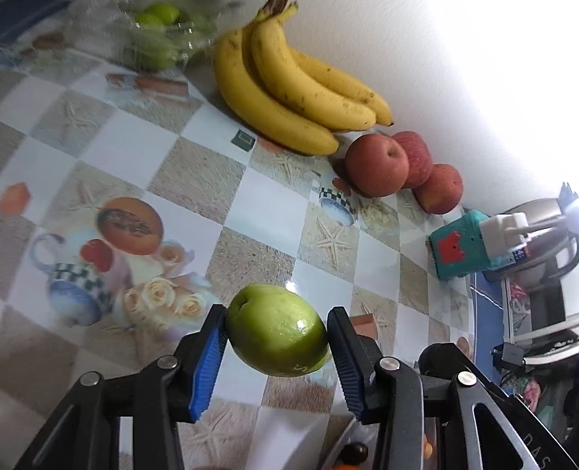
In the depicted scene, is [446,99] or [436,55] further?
[446,99]

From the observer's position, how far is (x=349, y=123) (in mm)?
258

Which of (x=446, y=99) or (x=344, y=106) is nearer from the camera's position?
(x=344, y=106)

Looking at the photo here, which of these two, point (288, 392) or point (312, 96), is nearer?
point (288, 392)

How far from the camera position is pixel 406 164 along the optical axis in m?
0.282

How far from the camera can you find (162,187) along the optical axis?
19.1 centimetres

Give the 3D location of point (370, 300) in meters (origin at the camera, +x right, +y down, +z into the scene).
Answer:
(0.082, 0.065, 0.258)

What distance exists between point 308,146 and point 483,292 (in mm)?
451

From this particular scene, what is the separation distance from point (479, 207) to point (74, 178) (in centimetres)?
66.4

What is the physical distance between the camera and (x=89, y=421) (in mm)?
41

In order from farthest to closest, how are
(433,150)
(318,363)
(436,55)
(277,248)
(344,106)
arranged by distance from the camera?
(433,150) → (436,55) → (344,106) → (277,248) → (318,363)

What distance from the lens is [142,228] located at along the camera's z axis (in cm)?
17.4

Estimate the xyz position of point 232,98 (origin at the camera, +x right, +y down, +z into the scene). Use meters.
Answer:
(-0.054, -0.134, 0.235)

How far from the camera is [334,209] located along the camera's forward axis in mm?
274

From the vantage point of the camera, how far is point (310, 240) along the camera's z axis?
0.246m

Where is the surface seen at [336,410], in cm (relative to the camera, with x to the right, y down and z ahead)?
(4.3, 15.2, 19.8)

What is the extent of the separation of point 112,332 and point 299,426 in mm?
159

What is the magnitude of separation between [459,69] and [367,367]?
1.338 feet

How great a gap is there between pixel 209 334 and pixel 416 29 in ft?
1.300

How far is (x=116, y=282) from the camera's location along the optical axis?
152mm

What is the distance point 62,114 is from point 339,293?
12.07 inches

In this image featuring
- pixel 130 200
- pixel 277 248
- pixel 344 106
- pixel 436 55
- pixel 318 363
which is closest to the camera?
pixel 318 363

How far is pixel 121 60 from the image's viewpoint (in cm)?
21.0
